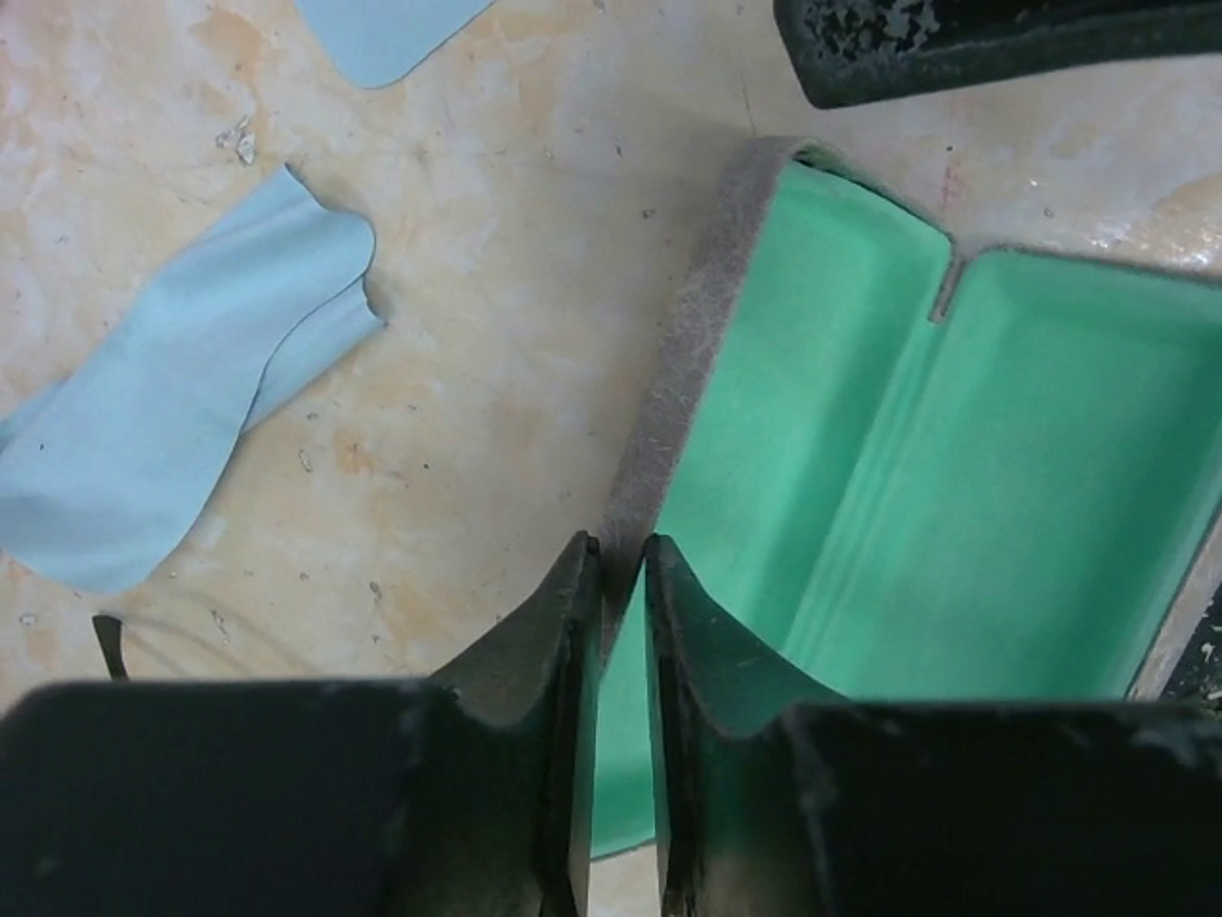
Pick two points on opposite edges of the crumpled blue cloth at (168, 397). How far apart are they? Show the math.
Actual size: about 12.6 cm
Opposite edges: (17, 559), (342, 212)
Size in pixels = sqrt((342 - 17)^2 + (559 - 212)^2) = 475 px
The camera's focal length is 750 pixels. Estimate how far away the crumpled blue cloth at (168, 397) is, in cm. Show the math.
Depth = focal length * actual size / size in pixels = 750 * 12.6 / 475 = 19.9 cm
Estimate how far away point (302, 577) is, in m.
0.220
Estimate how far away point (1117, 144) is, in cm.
16.8
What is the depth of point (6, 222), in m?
0.213
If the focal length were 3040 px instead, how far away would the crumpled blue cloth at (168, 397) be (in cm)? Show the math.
Depth = focal length * actual size / size in pixels = 3040 * 12.6 / 475 = 80.6 cm
